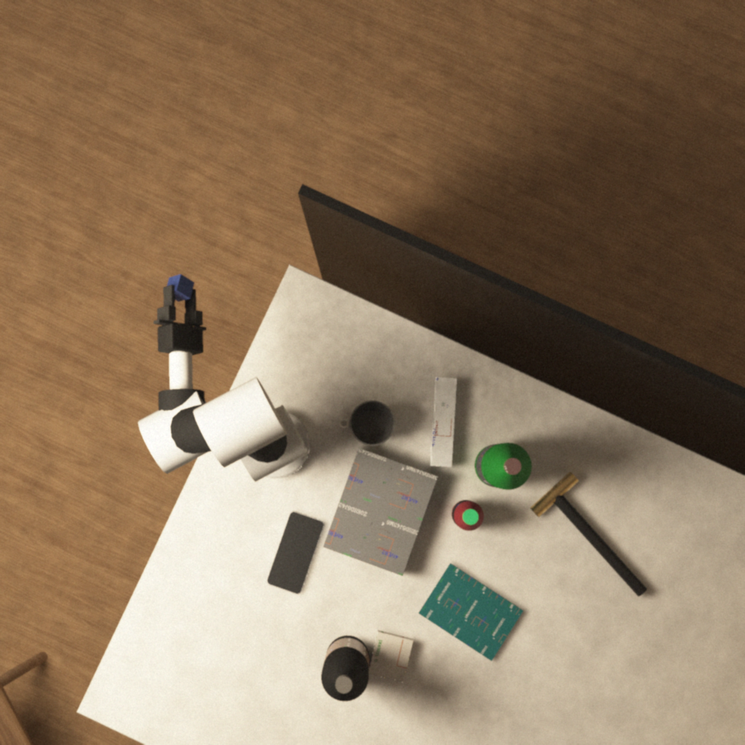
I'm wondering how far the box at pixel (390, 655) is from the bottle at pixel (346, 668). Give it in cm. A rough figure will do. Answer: 26cm
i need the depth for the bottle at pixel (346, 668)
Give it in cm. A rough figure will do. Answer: 223cm
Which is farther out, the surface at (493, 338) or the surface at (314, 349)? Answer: The surface at (493, 338)
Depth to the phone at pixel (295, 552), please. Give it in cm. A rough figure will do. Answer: 251cm
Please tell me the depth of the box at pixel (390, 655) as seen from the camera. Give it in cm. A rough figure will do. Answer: 247cm
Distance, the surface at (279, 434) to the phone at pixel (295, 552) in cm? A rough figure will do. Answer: 60cm
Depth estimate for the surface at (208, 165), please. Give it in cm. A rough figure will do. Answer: 344cm
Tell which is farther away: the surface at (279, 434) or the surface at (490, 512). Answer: The surface at (490, 512)
